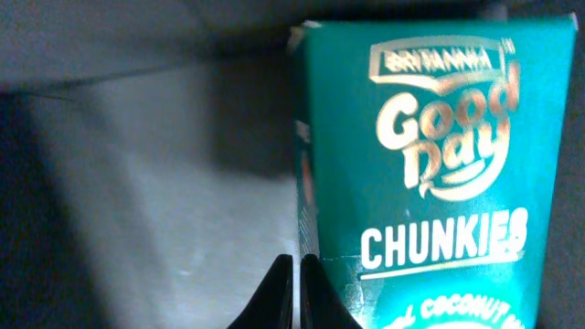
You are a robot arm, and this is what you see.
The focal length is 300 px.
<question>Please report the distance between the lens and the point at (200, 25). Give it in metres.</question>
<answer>0.111</answer>
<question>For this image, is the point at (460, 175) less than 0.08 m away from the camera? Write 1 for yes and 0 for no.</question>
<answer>0</answer>
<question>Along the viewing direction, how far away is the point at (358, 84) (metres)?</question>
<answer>0.090</answer>
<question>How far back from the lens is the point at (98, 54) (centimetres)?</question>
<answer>10.9</answer>
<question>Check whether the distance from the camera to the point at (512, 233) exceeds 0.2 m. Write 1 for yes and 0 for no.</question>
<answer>0</answer>
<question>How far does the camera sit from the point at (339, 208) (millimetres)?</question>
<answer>92</answer>
